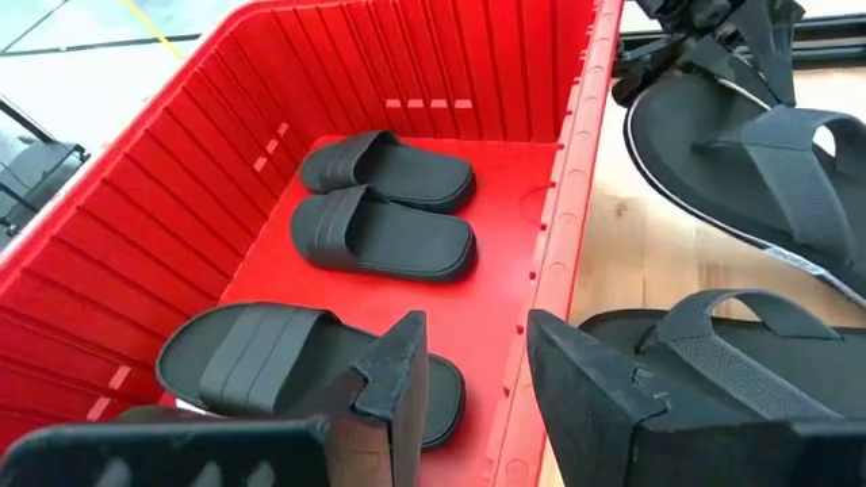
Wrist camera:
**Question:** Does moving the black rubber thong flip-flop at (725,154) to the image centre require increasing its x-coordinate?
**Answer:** No.

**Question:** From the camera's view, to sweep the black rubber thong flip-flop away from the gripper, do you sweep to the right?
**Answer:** Yes.

